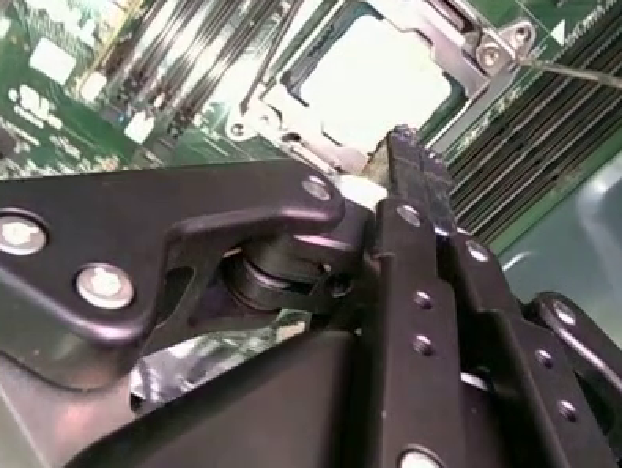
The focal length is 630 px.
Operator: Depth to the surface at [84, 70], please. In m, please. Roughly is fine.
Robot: 0.23 m
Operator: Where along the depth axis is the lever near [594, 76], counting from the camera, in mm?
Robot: 213 mm
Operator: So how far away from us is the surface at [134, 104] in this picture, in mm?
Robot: 224 mm
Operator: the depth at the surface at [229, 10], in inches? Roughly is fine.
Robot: 8 in
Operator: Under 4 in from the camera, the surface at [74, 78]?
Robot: no
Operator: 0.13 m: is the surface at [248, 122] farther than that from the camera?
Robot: yes
